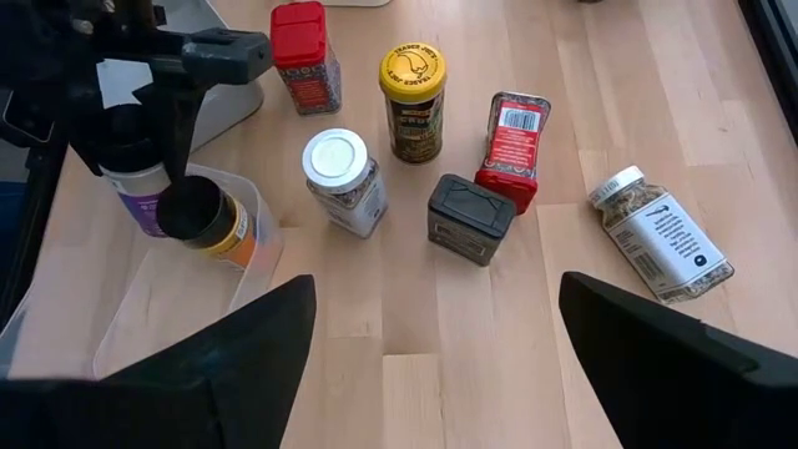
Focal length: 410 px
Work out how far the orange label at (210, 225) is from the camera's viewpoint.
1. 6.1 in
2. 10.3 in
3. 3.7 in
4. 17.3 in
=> 2
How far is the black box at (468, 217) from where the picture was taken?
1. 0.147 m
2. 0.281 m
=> 2
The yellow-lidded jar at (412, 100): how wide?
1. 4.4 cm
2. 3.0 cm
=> 1
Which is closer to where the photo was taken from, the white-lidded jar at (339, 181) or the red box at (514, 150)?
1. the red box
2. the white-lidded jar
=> 2
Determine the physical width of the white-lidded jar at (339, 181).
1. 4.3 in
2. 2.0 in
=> 2
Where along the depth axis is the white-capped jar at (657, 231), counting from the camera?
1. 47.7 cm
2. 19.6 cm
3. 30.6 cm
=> 3
